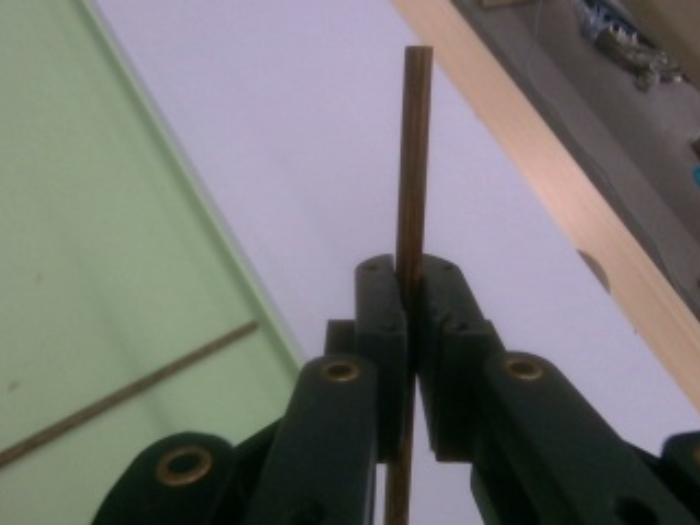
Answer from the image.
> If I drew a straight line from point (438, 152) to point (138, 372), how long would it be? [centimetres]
23.8 centimetres.
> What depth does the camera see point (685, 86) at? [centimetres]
188.6 centimetres.
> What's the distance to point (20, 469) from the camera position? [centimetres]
19.2 centimetres.
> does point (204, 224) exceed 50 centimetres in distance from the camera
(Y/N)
N.
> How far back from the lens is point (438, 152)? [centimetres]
33.9 centimetres.
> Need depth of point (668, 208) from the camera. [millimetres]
1529 millimetres.
